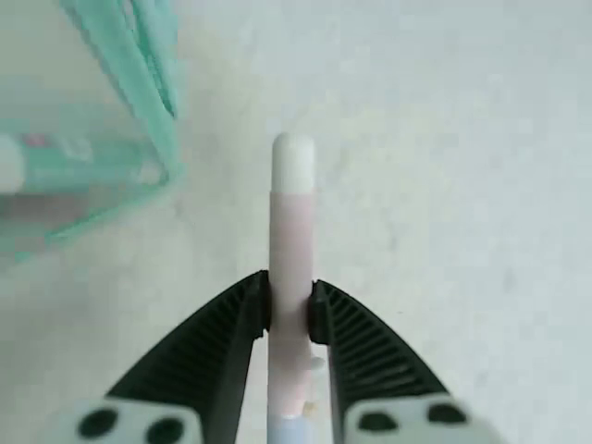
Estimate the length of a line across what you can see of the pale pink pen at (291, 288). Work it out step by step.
Physical size ≈ 1.3 cm
Opposite edges: (270, 288), (312, 288)
Size in pixels = 312 - 270 = 42 px
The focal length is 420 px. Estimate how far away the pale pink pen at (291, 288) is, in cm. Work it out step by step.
Distance = focal length * physical size / size in pixels = 420 * 1.3 / 42 = 13.0 cm
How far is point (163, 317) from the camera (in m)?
0.211
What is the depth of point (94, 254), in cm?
20.8
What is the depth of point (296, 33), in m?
0.226
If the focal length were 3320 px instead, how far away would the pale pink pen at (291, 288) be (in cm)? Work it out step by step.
Distance = focal length * physical size / size in pixels = 3320 * 1.3 / 42 = 102.8 cm
